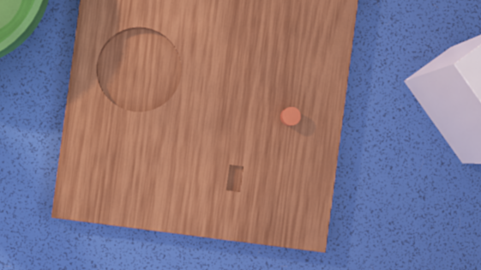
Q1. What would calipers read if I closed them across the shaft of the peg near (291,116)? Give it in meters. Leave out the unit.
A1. 0.011

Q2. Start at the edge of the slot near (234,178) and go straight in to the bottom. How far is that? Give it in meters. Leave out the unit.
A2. 0.003

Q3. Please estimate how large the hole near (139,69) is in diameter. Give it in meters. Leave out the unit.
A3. 0.053

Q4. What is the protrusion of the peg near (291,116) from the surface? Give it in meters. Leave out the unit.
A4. 0.007

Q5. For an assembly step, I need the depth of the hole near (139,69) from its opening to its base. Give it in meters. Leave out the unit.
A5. 0.005

